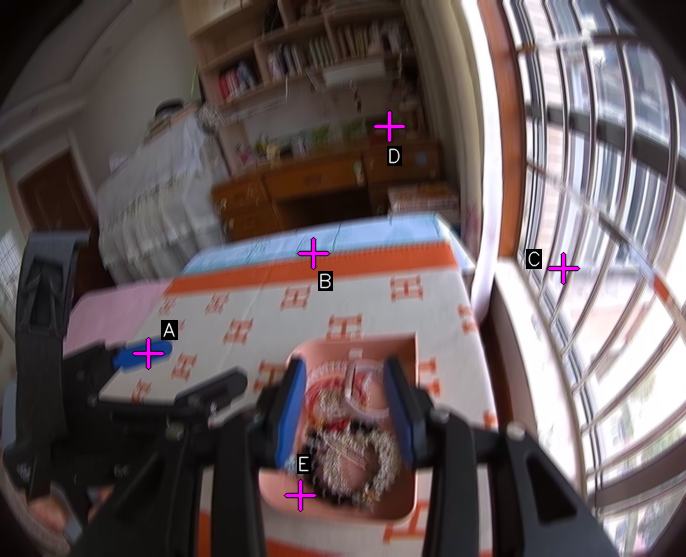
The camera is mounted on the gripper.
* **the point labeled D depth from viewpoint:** 131.6 centimeters
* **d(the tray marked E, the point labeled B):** 42.5 centimeters
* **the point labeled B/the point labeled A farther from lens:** the point labeled B
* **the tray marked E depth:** 18.7 centimeters
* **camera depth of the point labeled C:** 58.8 centimeters
